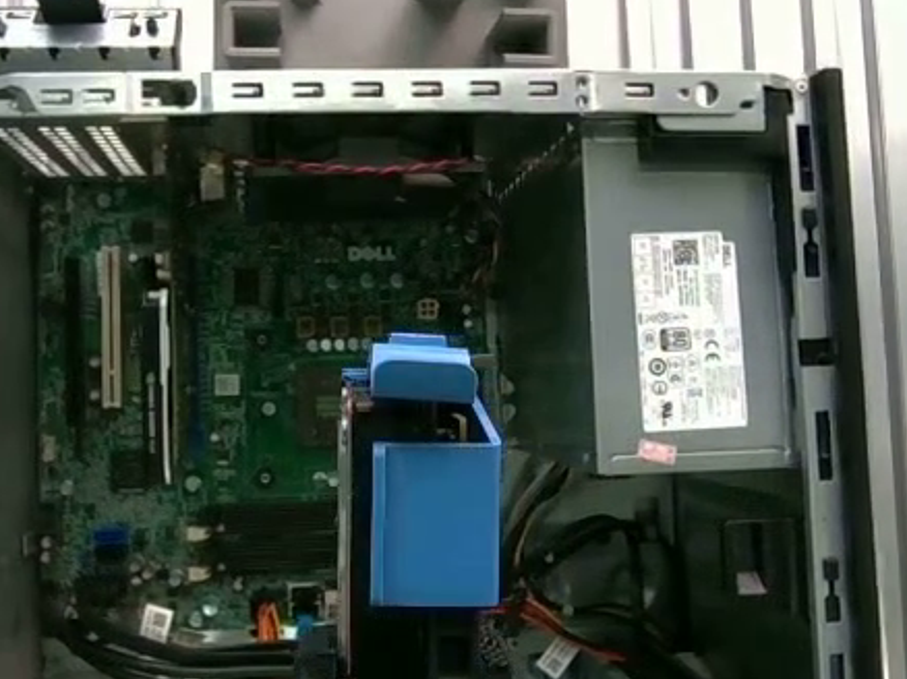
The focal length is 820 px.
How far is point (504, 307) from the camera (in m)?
0.448
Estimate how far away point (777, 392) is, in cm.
32.1
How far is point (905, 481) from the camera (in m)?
0.488
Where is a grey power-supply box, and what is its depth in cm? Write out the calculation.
Pixel: (690, 323)
Endpoints: (642, 136), (650, 469)
Span in the image = √((650 - 642)² + (469 - 136)²) = 333 px
Physical span ≈ 13.0 cm
Depth = focal length × physical span / span in the image = 820 × 13.0 / 333 = 32.0 cm
